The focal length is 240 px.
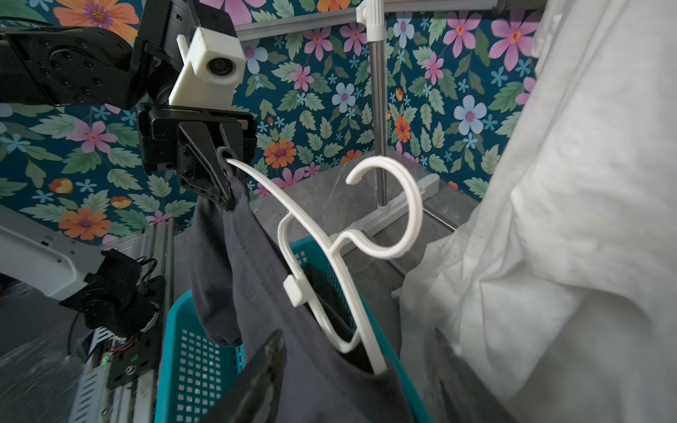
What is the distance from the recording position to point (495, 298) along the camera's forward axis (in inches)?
8.48

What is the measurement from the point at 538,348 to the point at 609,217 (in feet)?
0.433

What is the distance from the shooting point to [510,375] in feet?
0.670

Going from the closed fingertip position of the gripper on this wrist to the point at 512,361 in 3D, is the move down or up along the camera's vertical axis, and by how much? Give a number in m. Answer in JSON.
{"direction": "down", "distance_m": 0.073}

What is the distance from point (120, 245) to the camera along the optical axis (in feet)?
2.113

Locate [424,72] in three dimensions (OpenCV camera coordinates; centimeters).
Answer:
(20.0, -33.2, 63.4)

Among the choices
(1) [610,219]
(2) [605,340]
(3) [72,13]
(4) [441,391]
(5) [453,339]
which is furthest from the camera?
(3) [72,13]

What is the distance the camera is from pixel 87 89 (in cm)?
23.7

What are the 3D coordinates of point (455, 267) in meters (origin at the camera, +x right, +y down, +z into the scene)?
(0.169, 0.091, 0.381)

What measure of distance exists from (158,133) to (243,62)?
95 millimetres

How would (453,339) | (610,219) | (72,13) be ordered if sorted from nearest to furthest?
(610,219) < (453,339) < (72,13)

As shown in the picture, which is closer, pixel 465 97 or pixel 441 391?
pixel 441 391

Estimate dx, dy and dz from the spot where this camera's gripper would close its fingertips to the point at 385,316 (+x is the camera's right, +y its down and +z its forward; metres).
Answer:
(0.064, 0.131, 0.327)

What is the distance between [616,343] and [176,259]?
750 millimetres

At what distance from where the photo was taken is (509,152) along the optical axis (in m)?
0.250

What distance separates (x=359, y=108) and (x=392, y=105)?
0.113 metres

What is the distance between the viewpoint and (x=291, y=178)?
837 millimetres

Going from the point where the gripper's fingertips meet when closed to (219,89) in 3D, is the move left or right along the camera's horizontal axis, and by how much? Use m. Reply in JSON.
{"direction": "left", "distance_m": 0.115}

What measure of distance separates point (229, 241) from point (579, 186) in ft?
0.730

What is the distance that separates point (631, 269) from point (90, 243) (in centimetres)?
98.6

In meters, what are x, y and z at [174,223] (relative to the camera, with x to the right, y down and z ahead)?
(-0.518, 0.047, 0.700)

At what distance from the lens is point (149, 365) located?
40.0cm

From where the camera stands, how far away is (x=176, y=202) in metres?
0.694

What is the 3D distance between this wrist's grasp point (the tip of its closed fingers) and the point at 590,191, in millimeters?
123

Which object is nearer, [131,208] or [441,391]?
[441,391]

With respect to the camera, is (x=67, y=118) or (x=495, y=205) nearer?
(x=495, y=205)

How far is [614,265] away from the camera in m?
0.109
